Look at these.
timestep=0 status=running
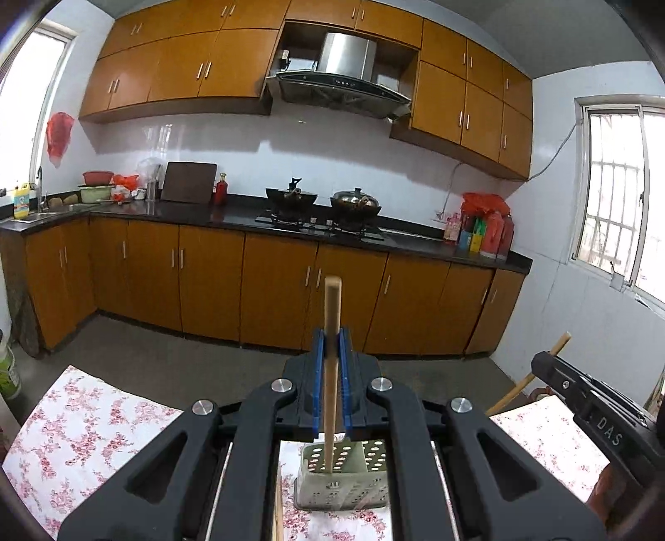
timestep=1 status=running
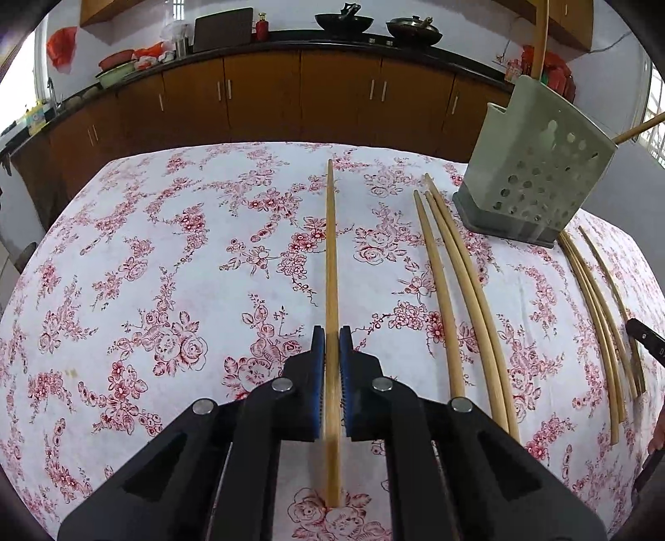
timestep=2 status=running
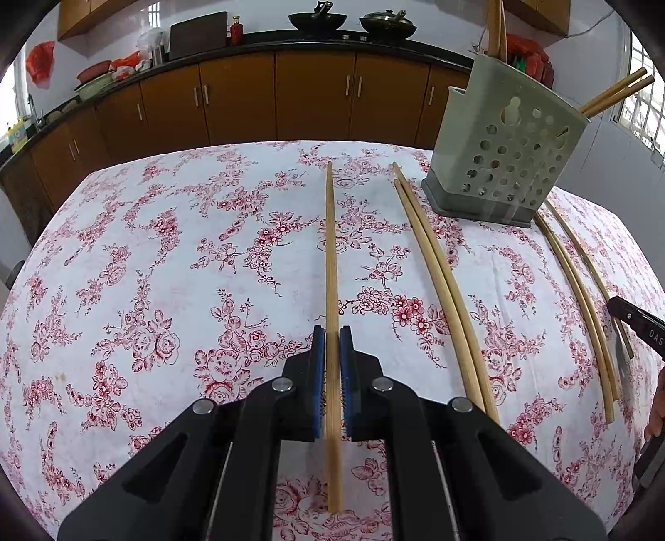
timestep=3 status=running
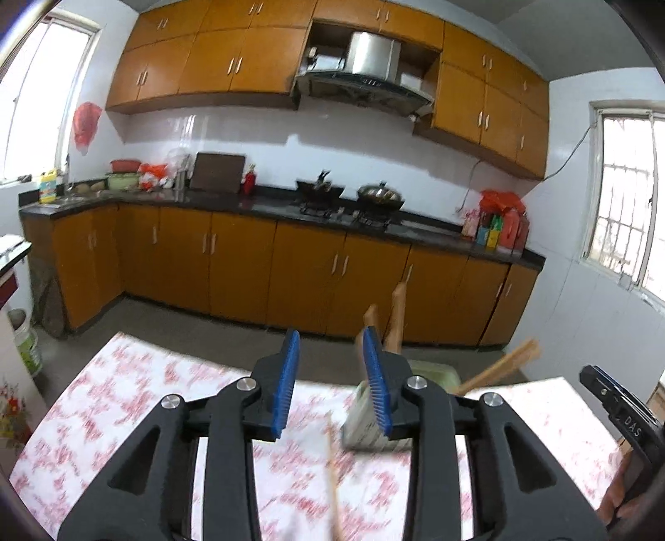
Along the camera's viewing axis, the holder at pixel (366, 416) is 28 cm out.
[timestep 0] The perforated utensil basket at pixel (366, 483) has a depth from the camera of 19 cm.
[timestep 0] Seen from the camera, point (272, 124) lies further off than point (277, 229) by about 32 cm.
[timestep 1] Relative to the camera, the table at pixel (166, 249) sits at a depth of 16 cm.
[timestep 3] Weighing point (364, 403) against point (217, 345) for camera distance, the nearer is point (364, 403).
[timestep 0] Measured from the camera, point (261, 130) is 159 cm away.
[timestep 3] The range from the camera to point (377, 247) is 142 cm.
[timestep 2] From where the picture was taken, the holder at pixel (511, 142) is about 15 cm away.
